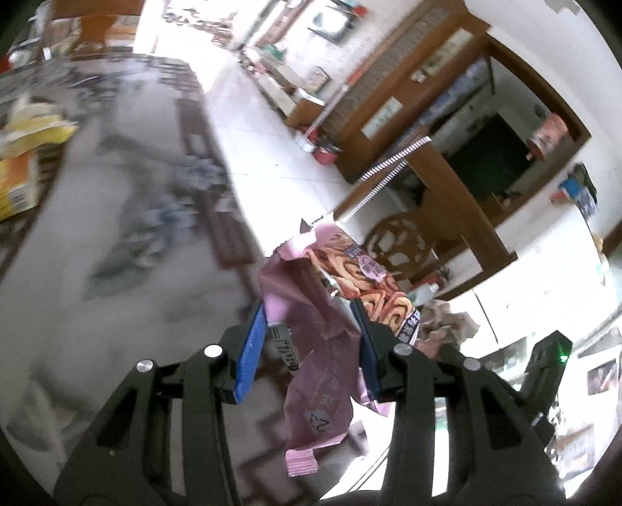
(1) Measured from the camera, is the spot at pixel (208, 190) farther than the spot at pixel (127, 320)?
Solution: yes
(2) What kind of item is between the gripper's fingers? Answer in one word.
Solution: Wrapper
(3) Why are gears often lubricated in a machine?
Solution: To reduce friction and wear
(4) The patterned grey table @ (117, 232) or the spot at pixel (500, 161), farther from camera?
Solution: spot at pixel (500, 161)
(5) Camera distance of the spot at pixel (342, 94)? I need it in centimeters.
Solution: 199.4
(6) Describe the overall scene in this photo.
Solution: A tilted, wide-angle view shows a room in a home, with a patterned grey table on the left and a pale tiled floor beyond it. A black gripper with blue finger pads is at the bottom, with a crumpled pink food package at its fingers. Wooden furniture, a wooden-framed doorway and white walls are in the background.
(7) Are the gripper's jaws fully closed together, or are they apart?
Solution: The jaws are apart, with an item between them.
